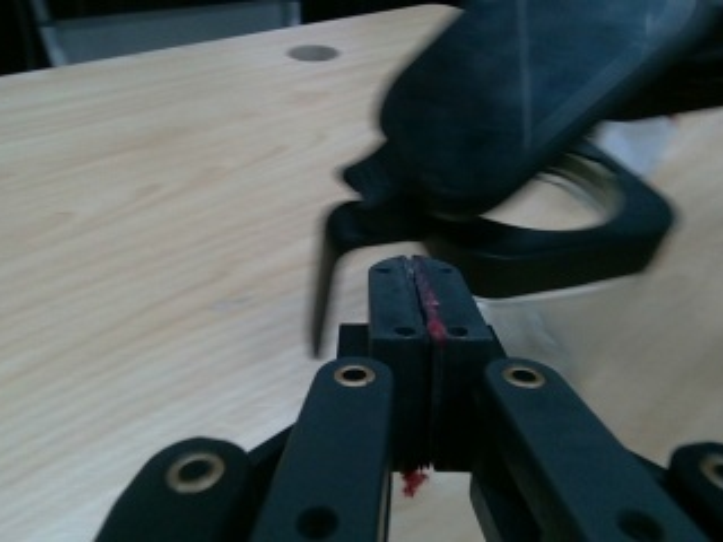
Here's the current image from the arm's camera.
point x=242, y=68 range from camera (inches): 17.1
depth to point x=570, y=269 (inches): 5.0
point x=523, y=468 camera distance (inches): 2.3
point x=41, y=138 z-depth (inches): 12.9
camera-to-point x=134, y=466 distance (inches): 6.3
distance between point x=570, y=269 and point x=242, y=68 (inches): 15.3
